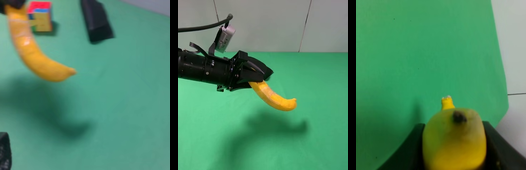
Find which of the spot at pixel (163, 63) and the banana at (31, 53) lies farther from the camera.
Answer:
spot at pixel (163, 63)
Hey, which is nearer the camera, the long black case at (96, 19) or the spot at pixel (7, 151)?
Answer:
spot at pixel (7, 151)
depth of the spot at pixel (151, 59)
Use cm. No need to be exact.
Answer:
51
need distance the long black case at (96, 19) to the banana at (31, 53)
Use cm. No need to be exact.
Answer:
28
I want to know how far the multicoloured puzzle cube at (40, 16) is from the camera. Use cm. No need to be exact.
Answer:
56
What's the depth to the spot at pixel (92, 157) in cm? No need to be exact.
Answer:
36
